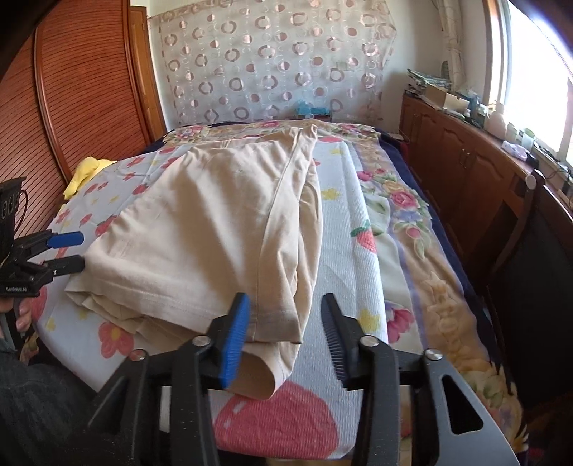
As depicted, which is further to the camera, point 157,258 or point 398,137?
point 398,137

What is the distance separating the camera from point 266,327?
0.362 ft

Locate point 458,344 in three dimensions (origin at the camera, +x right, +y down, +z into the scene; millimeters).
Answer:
(366, 213, 321)

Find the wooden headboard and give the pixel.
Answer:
[72, 100]

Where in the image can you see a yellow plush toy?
[86, 172]

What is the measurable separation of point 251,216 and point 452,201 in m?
1.444

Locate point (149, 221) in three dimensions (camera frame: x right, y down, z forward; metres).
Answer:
(-0.128, -0.021, 0.179)

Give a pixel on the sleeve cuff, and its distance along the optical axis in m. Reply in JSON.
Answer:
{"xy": [272, 323], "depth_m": 0.111}

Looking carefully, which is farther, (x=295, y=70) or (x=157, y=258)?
(x=295, y=70)

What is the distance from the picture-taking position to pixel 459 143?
0.929 meters

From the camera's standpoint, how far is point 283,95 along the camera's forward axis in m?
1.718

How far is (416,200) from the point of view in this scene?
66.6 cm

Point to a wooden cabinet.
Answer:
(466, 154)

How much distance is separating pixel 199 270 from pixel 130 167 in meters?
0.372

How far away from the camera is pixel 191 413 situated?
0.042 m

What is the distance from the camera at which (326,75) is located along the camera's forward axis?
1528 mm

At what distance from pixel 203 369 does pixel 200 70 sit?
2.369m

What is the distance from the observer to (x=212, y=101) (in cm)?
176.0

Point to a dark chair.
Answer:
(530, 251)

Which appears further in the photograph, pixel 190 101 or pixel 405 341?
pixel 190 101

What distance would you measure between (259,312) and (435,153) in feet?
5.584

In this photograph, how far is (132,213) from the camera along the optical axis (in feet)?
0.624
